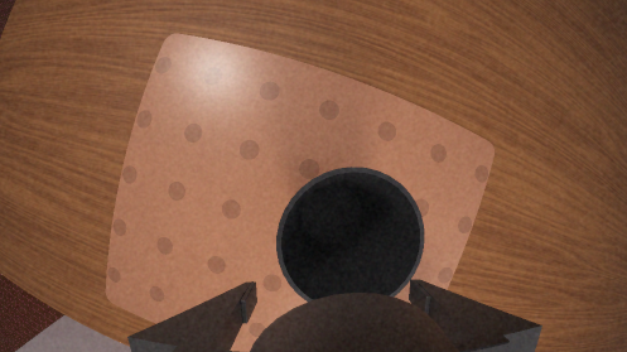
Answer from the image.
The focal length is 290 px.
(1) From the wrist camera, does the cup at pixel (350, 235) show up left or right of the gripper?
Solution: right
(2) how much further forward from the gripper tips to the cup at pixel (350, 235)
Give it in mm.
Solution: 130
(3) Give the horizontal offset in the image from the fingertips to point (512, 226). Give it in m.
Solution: right 0.229
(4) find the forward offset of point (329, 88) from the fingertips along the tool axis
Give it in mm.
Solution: 127
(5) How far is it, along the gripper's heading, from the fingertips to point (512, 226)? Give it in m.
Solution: 0.148
